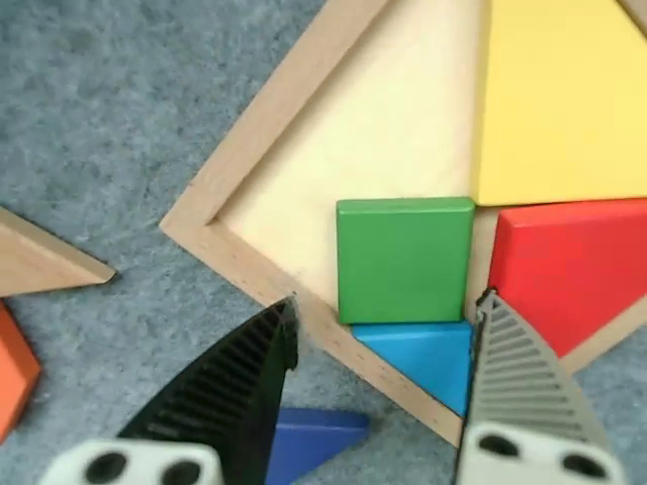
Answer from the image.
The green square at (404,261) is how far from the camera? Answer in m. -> 0.123 meters.
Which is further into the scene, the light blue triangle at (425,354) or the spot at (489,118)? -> The light blue triangle at (425,354).
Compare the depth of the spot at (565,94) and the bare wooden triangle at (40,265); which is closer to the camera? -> The spot at (565,94).
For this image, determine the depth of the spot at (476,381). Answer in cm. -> 8.9 centimeters.
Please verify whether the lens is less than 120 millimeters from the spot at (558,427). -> Yes.
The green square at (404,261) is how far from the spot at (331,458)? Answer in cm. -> 8.9 centimeters.
